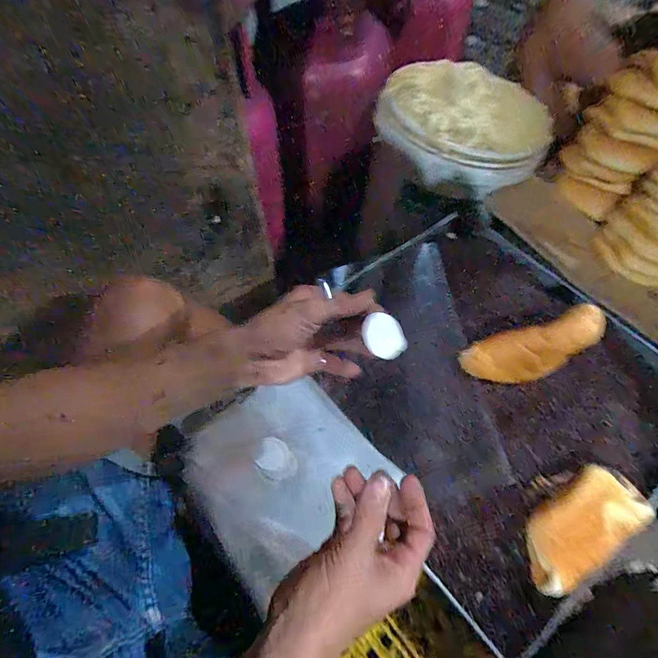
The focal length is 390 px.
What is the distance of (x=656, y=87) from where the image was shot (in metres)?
0.563

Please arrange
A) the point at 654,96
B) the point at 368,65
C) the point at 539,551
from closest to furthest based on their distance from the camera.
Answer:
the point at 539,551 → the point at 654,96 → the point at 368,65

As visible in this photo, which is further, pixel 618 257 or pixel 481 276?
pixel 481 276

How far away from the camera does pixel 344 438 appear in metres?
0.499

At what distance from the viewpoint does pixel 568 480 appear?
0.433 m

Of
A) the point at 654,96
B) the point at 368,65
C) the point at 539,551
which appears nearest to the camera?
the point at 539,551

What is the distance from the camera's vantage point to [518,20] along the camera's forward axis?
89.6 cm

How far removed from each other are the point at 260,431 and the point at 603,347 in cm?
48.8

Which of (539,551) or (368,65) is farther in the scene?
(368,65)

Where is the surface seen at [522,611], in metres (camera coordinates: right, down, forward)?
(0.200, 0.293, 0.405)

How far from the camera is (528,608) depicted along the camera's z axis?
405 mm

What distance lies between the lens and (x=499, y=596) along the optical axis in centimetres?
41.8

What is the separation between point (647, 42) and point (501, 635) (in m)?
0.777

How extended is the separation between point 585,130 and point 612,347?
34.8 cm

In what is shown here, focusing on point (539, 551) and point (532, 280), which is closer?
point (539, 551)

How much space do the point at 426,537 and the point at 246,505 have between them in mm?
246

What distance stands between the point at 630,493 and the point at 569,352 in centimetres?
16.8

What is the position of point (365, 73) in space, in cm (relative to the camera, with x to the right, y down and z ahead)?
(6.7, -47.3, 72.4)

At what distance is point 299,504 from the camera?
47.5 centimetres

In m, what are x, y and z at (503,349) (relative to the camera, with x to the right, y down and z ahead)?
(0.218, 0.026, 0.489)

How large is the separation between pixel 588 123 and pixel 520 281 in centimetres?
25.9

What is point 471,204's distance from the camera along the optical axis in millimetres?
708

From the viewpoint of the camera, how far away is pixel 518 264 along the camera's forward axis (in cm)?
67.0
